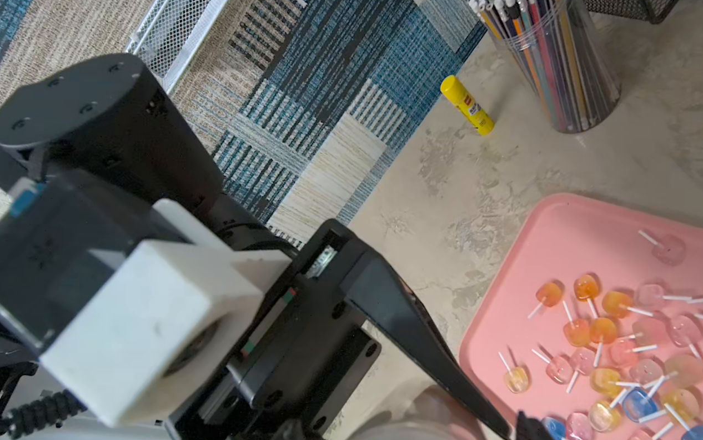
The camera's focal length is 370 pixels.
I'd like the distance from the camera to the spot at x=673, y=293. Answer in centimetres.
26.9 centimetres or so.
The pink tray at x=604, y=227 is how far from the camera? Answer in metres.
Estimated at 0.336 metres.
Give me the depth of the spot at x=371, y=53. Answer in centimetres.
67.2 centimetres.
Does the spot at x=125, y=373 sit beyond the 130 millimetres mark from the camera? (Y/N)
N
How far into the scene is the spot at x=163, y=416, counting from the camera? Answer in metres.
About 0.096 metres from the camera.
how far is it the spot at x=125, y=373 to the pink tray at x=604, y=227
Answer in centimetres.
It comes to 39.1 centimetres.
